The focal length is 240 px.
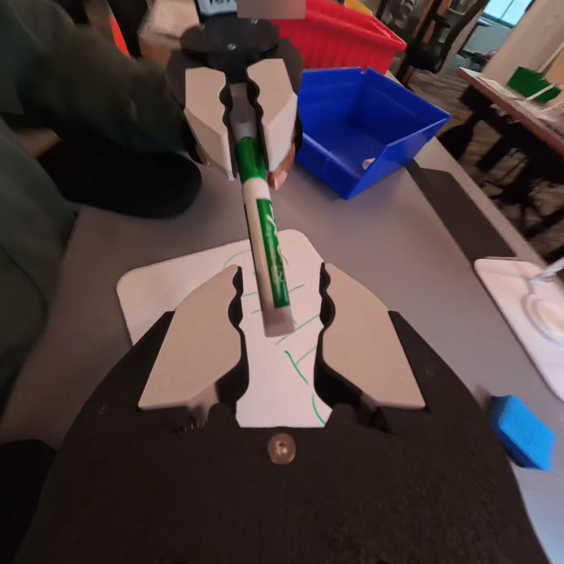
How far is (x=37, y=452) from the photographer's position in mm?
149

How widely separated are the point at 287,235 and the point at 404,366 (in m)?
0.273

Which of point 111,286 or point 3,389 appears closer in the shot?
point 3,389

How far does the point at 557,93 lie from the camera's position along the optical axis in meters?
1.447

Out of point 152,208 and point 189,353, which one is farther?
point 152,208

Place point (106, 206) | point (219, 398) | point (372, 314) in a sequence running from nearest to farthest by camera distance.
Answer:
point (219, 398)
point (372, 314)
point (106, 206)

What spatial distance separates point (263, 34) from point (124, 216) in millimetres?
227

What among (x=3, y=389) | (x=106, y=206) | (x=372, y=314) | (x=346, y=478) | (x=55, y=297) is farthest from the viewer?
(x=106, y=206)

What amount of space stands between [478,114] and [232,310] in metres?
2.404

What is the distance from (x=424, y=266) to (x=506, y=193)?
2518 millimetres

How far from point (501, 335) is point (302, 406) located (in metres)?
0.310

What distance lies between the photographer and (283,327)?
5.05 inches

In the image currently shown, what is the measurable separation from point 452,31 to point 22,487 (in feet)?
13.482

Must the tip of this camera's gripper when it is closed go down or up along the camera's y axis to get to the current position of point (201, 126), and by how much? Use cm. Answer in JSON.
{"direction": "up", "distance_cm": 8.2}

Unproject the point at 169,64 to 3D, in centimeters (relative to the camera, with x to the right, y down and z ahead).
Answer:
(-7.7, -14.9, 16.3)

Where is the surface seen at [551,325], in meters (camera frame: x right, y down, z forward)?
(0.393, 0.063, 0.346)

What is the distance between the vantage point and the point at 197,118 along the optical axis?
13.9 centimetres

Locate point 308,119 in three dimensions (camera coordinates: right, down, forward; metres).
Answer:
(0.054, -0.331, 0.481)

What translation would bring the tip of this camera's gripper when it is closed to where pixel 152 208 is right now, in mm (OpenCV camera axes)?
(-153, -79, 136)

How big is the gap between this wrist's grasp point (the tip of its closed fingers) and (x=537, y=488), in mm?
337

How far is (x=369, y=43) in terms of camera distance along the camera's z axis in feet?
2.006

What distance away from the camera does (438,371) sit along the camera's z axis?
0.228 feet

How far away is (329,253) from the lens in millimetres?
329

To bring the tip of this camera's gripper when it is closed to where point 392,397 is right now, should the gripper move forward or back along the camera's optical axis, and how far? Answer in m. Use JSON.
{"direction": "back", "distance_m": 0.081}

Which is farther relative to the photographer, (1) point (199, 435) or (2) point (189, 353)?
(2) point (189, 353)

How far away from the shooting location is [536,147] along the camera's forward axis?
1.331 meters

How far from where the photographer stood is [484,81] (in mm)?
1572
